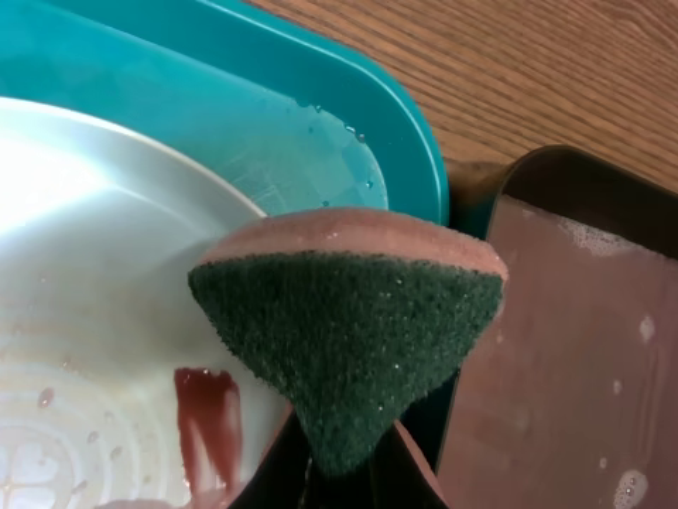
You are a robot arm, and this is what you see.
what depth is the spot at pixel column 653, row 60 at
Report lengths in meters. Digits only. 0.201
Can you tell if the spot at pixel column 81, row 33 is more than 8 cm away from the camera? Yes.
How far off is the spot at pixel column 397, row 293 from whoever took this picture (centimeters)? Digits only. 7.0
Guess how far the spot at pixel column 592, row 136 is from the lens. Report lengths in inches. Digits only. 7.5
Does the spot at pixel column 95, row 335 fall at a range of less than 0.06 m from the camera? No.
